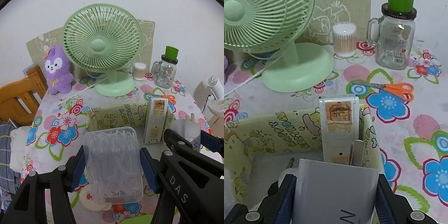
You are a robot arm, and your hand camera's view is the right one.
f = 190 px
Compared with pixel (381, 178), is pixel (425, 184) farther from the camera?
1) No
2) Yes
Answer: 2
Length of the straight line joining pixel (275, 211) and pixel (348, 205)?
1) 1.8 cm
2) 3.8 cm
3) 0.8 cm
4) 0.4 cm
Answer: 2
camera to pixel (307, 134) distance pls
1) 45.0 cm
2) 25.4 cm
Answer: 2
Kindly provide the distance between pixel (322, 84) and pixel (381, 178).
1) 10.9 cm
2) 6.4 cm
3) 18.6 cm
4) 31.9 cm
Answer: 4
